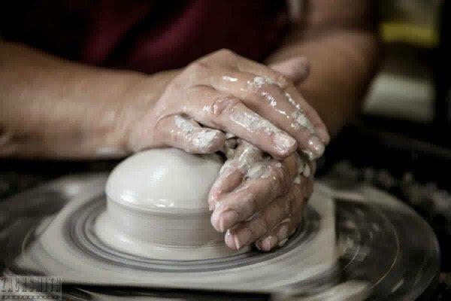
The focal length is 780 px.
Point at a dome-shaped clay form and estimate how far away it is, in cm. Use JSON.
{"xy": [161, 207], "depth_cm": 72.1}
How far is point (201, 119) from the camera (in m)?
0.741
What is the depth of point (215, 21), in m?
1.077
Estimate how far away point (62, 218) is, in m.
0.812
